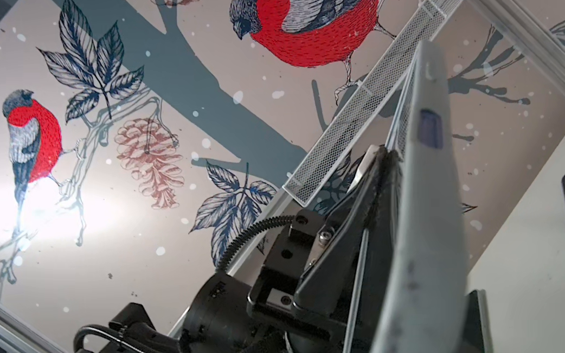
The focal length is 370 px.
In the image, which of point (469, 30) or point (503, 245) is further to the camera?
point (469, 30)

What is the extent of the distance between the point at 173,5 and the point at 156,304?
0.527 meters

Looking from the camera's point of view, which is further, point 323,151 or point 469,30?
point 469,30

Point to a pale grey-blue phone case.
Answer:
[418, 270]

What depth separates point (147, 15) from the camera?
2.552 feet

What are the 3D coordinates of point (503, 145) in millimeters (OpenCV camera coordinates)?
(464, -64, 706)

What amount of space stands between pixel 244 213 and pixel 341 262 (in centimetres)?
56.8

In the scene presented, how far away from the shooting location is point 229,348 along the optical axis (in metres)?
0.254

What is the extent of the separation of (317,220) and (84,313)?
2.176 feet

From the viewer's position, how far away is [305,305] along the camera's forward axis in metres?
0.180

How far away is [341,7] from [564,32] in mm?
436

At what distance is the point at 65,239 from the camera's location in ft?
2.447

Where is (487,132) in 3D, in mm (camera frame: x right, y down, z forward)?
(429, -87, 712)

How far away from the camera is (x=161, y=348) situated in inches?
14.63

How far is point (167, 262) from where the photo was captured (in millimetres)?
731

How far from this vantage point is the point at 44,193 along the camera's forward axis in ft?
2.482

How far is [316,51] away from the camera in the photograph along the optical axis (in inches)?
29.56

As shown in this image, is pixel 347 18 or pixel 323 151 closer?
pixel 323 151
